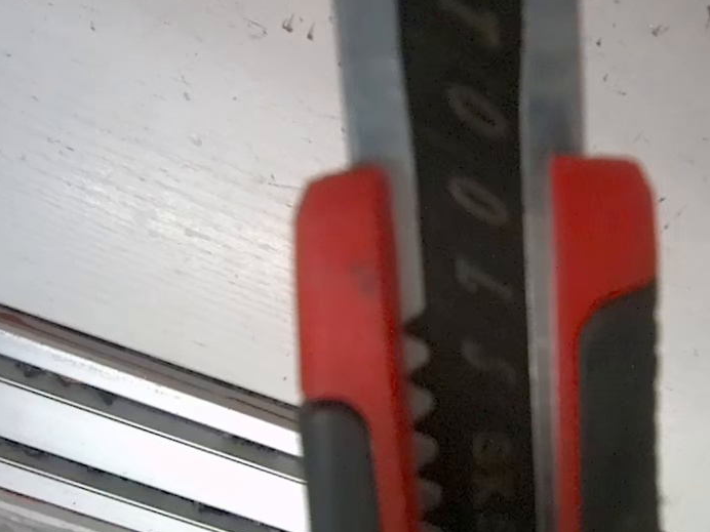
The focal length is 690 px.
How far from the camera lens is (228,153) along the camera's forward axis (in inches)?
9.27

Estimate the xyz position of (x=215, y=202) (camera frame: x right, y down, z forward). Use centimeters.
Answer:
(-4.1, -1.8, 24.0)

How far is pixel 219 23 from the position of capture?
22.6 cm

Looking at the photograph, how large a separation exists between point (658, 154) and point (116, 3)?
0.168 m

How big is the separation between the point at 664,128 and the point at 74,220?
0.191 meters

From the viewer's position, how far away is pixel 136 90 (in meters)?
0.237

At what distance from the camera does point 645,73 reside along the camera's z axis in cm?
20.1

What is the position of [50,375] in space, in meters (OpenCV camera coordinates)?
(-0.103, 0.038, 0.277)

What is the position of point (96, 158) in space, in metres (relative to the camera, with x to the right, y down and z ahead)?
(-0.076, -0.031, 0.245)

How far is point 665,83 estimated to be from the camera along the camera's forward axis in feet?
0.655

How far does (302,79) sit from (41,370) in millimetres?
139

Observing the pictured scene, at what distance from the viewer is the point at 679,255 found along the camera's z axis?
0.210m

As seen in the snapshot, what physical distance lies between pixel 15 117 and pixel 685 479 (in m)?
0.248

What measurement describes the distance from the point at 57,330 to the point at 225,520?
0.281 ft

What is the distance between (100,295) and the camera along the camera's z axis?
0.257 m

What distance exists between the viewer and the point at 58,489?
0.280 metres

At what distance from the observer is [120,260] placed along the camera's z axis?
25.2 cm
